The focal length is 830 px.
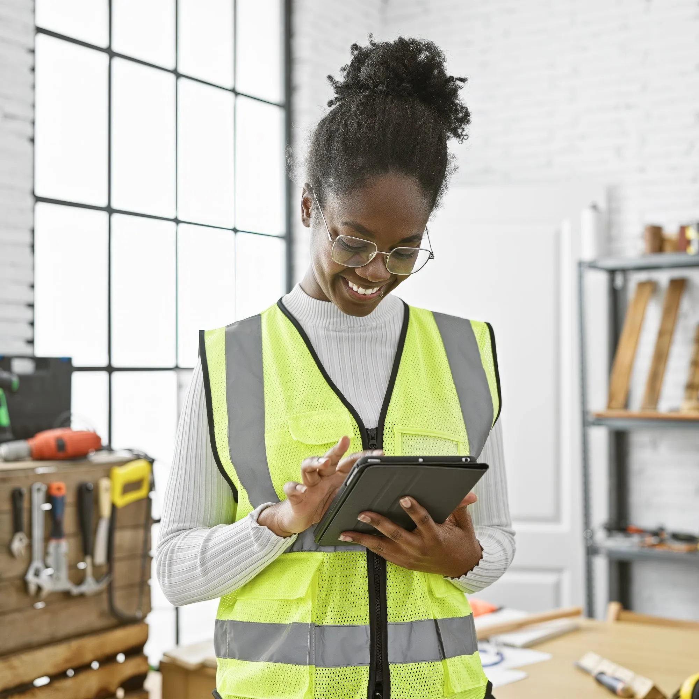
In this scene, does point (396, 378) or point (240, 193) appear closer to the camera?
point (396, 378)

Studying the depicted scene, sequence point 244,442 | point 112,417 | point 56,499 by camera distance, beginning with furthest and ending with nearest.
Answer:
1. point 112,417
2. point 56,499
3. point 244,442

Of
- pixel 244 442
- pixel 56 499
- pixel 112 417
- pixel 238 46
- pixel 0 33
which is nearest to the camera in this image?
pixel 244 442

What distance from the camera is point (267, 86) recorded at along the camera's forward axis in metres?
4.32

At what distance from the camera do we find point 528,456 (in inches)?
165

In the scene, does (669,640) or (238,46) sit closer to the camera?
(669,640)

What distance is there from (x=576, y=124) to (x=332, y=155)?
3.45 metres

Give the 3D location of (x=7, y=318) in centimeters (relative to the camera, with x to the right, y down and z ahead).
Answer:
(-119, -11, 289)

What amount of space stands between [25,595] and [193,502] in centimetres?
112

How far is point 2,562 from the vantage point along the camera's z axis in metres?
2.05

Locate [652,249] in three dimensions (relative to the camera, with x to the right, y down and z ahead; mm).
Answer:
(1428, -472, 3936)

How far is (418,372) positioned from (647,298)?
3034mm

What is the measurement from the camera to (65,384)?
2553mm

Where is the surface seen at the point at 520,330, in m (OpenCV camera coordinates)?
(0.86, -0.10, 4.21)

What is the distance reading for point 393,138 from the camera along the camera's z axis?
4.05ft

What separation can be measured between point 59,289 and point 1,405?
3.01 ft

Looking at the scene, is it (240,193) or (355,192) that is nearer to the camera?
(355,192)

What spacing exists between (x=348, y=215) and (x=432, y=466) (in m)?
0.40

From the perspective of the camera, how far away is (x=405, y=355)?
4.38 ft

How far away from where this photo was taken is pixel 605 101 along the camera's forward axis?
430 centimetres

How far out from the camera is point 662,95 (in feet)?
13.6

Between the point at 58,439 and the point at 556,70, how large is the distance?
3364 mm

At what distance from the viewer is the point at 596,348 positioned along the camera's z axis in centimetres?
424
